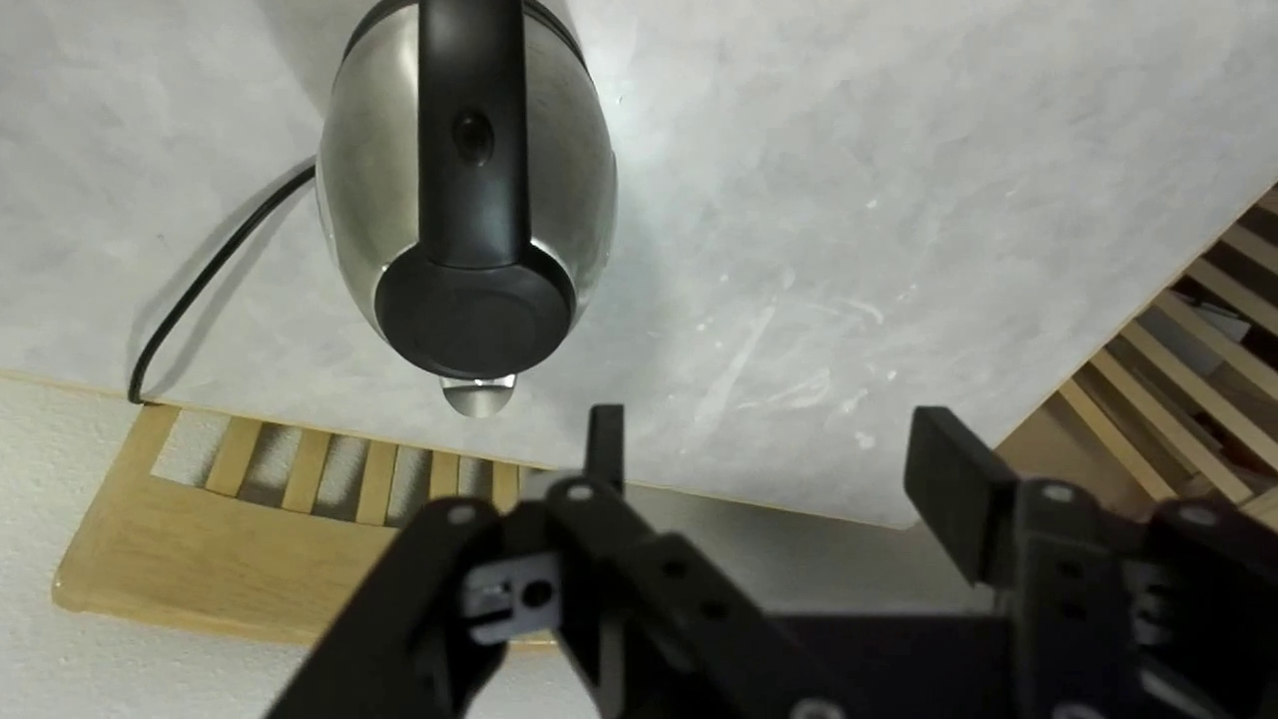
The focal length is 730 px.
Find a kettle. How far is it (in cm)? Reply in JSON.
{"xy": [463, 161], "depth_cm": 25.6}
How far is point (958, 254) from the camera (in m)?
0.631
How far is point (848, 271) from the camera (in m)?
0.621
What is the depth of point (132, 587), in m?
0.542
